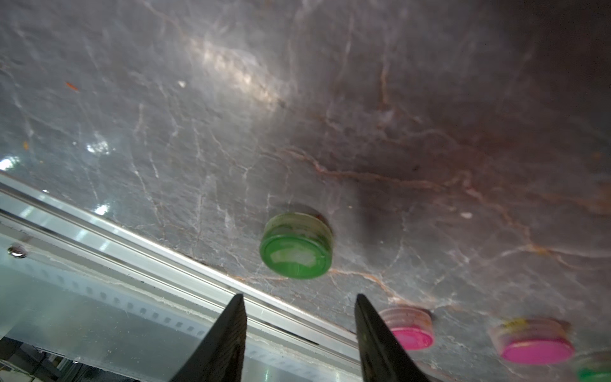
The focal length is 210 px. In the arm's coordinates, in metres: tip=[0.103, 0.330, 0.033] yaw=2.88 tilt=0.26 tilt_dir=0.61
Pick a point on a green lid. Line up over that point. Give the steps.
Green lid: at (297, 246)
Going straight down, the gripper lands at: (307, 279)
Error right in the image ≈ -0.004 m
Error up in the image ≈ 0.023 m
Image right, in the arm's axes = (cos(yaw), sin(yaw)) = (cos(2.88), sin(2.88)) = (-0.966, 0.259)
Image up, in the arm's axes = (-sin(yaw), cos(yaw)) = (-0.259, -0.966)
Move = error right × image right + error up × image up = -0.004 × (-0.966, 0.259) + 0.023 × (-0.259, -0.966) = (-0.002, -0.023) m
Target = tip + move = (0.103, 0.330) + (-0.002, -0.023) = (0.101, 0.307) m
Distance to move = √((-0.002)² + (-0.023)²) = 0.023 m
Lined up already (within 0.02 m)? 0.023 ≥ 0.02, so no
